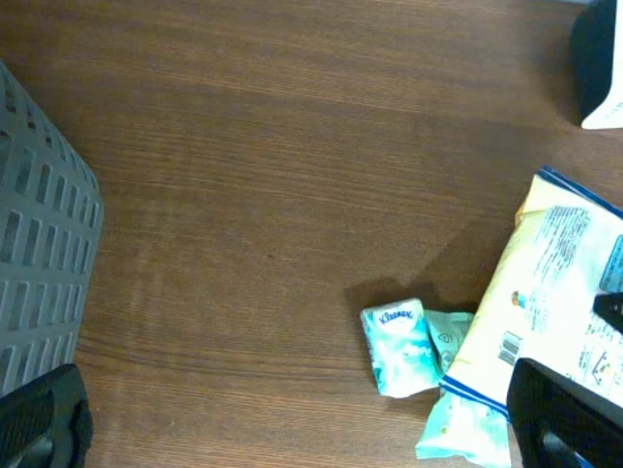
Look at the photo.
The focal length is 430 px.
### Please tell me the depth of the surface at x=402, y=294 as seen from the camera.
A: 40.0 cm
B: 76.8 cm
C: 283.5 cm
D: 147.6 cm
A

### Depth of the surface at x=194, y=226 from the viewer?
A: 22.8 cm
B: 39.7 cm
B

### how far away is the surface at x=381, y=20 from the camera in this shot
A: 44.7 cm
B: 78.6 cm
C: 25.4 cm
A

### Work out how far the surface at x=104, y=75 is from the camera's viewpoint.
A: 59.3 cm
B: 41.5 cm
B

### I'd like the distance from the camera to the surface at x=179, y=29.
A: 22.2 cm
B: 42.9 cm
B

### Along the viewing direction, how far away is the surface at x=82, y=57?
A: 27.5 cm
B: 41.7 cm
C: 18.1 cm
B

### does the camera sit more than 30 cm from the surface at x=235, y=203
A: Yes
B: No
A

